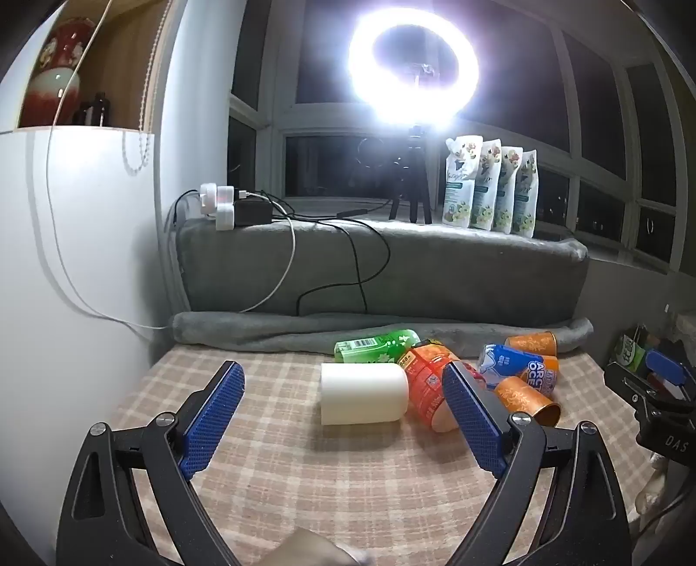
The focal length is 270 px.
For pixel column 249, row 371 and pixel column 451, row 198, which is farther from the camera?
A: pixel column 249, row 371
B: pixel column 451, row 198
B
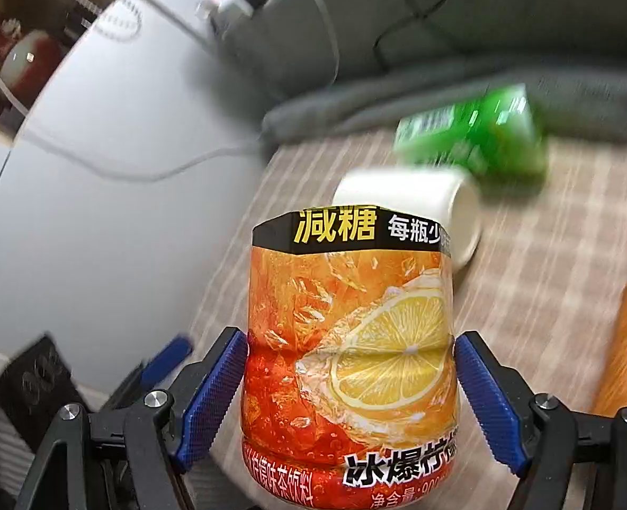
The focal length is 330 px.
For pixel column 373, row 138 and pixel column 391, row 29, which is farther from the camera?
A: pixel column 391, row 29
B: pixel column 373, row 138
B
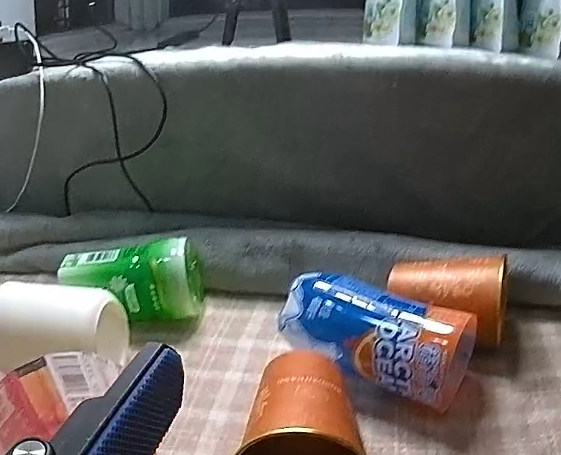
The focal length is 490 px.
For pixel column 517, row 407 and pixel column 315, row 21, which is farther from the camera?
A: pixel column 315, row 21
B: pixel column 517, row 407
A
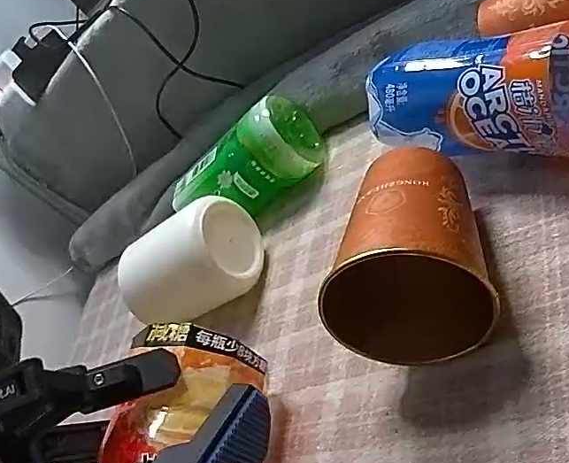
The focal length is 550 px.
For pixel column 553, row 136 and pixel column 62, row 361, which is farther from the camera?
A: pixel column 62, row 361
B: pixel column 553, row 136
A
